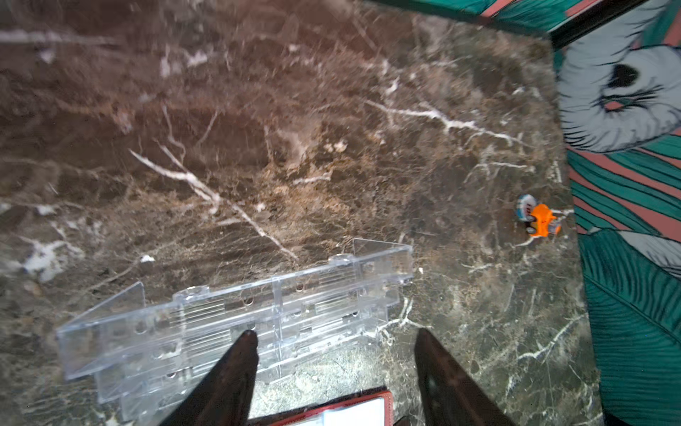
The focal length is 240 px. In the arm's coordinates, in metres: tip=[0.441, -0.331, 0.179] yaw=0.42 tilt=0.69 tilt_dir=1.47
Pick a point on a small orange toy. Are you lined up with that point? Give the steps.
Small orange toy: at (540, 217)
Going straight down, the gripper lands at: (275, 279)
Offset right in the picture ≈ 0.385 m
Offset up in the picture ≈ 0.065 m
Picture right, in the arm's axes = (cos(yaw), sin(yaw)) = (cos(0.42), sin(0.42)) = (0.913, 0.408)
Picture up, in the arm's axes = (-sin(yaw), cos(yaw)) = (-0.408, 0.913)
Move = offset right * picture right + offset up * picture up = 0.385 * (0.913, 0.408) + 0.065 * (-0.408, 0.913) = (0.325, 0.216) m
New position = tip + move = (0.441, -0.331) + (0.325, 0.216) = (0.766, -0.115) m
Length of the move = sqrt(0.325^2 + 0.216^2) = 0.390 m
Lined up (within 0.02 m)? 0.390 >= 0.02, so no
